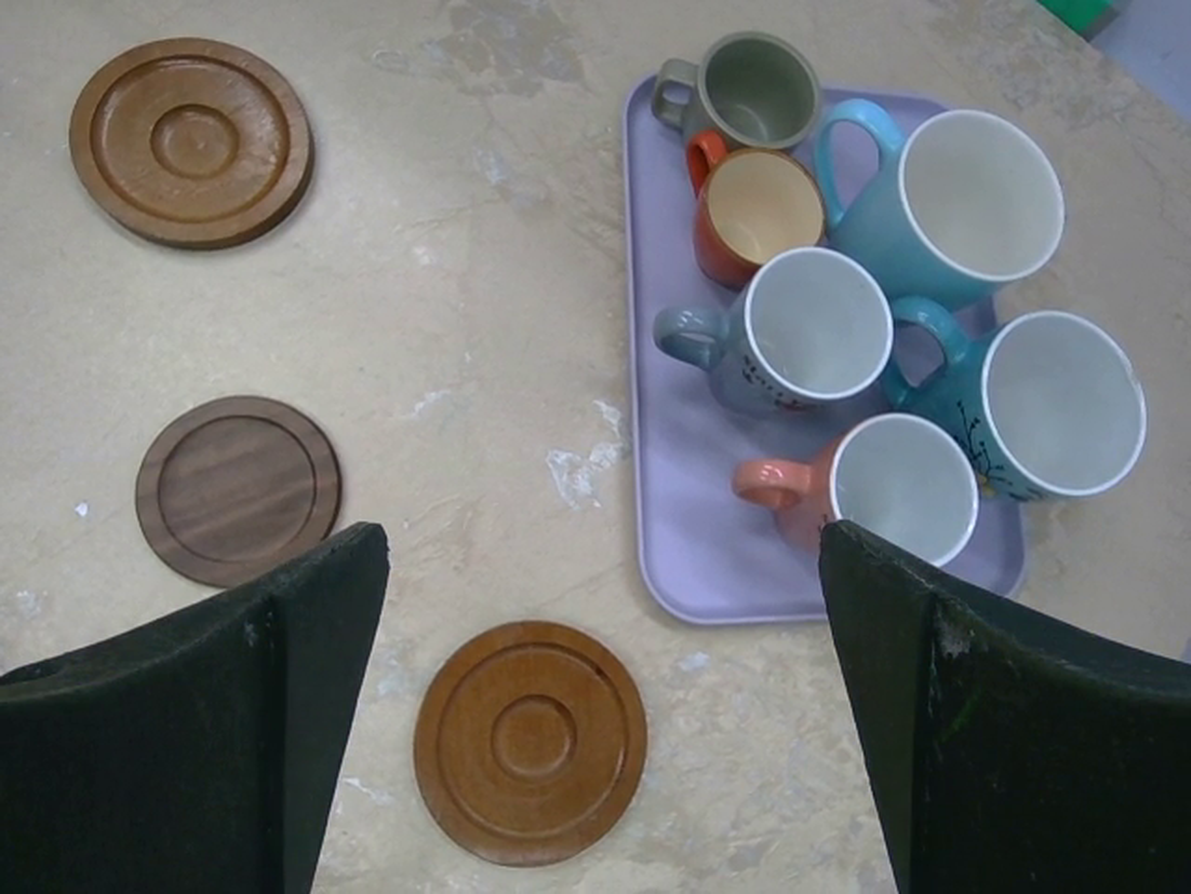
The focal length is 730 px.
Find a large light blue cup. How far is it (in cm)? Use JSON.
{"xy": [957, 218], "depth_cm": 36.6}
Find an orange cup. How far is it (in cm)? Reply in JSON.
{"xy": [758, 213], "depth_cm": 35.9}
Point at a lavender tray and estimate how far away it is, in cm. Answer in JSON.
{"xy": [717, 567], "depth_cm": 37.8}
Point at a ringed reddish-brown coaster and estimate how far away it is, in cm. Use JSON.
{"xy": [531, 721], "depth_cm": 34.6}
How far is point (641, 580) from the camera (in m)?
0.372
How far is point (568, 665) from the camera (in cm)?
35.0
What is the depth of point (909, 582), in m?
0.107
